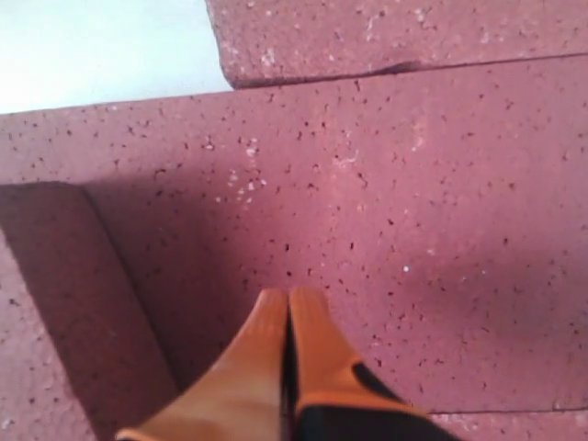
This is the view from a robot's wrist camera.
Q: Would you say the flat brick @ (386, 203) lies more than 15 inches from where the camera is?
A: no
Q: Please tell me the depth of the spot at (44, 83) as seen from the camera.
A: approximately 8.6 inches
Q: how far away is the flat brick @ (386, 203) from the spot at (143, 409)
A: approximately 4.1 inches
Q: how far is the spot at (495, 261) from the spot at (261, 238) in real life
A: approximately 3.2 inches
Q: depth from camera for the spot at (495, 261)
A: approximately 6.1 inches
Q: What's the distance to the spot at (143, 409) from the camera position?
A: approximately 5.6 inches
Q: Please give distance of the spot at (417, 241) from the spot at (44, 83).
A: approximately 7.3 inches
